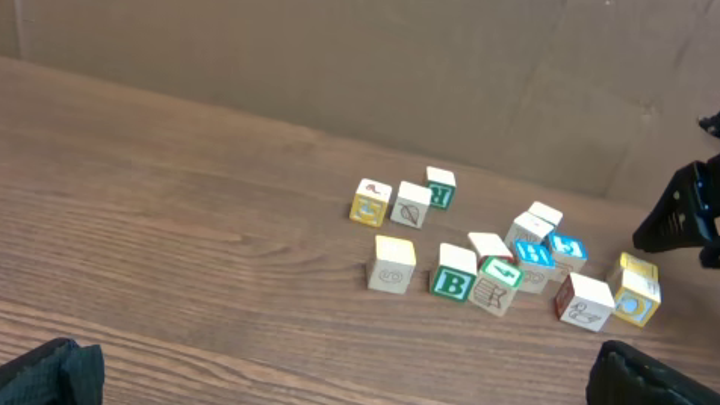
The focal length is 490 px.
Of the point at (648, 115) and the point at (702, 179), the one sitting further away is the point at (648, 115).
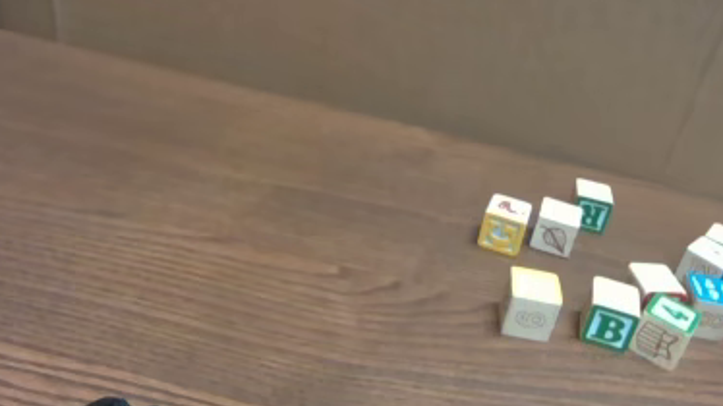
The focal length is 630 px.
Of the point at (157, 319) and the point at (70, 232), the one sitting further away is the point at (70, 232).
